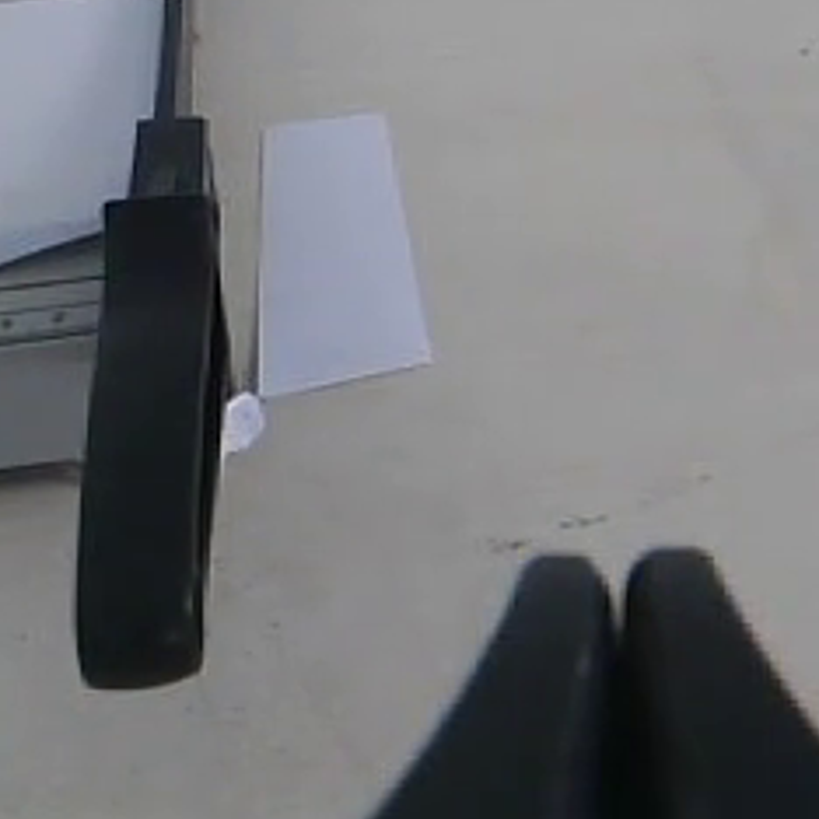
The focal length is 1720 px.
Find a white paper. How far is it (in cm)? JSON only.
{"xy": [337, 285], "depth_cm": 41.8}
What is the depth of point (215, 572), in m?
0.347
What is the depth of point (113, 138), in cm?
40.2
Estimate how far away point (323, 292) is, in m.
0.416
